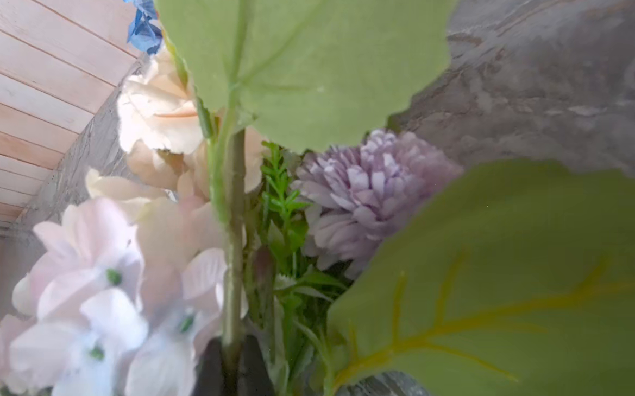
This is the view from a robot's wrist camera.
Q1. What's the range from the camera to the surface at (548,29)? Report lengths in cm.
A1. 16.7

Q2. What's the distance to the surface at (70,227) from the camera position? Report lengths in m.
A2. 0.102

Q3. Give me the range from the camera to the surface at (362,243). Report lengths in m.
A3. 0.130

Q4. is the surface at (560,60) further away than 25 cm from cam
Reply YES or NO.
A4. NO

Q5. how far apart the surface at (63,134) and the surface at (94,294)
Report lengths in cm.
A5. 61.9

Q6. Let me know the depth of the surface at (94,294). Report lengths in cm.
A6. 9.8

